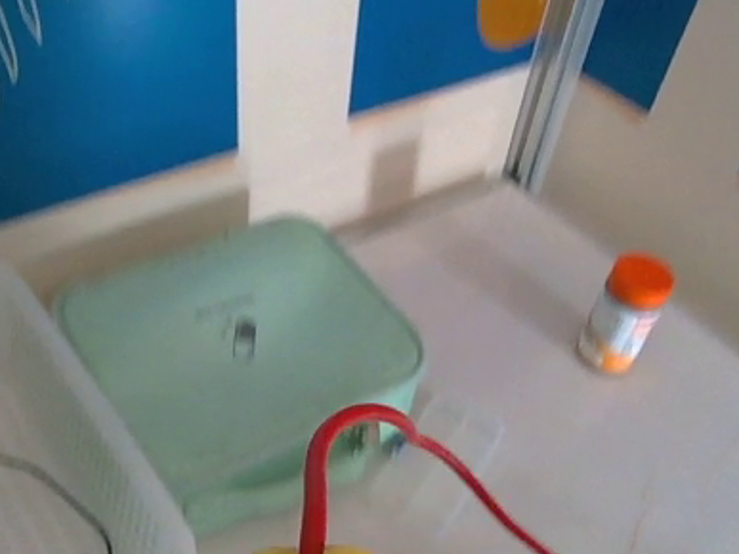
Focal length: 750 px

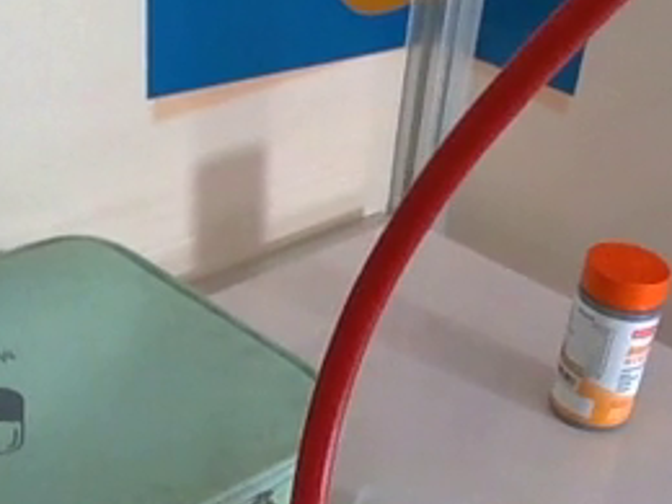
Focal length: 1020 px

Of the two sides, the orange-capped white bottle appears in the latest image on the right.
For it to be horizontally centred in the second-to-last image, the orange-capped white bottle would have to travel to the left.
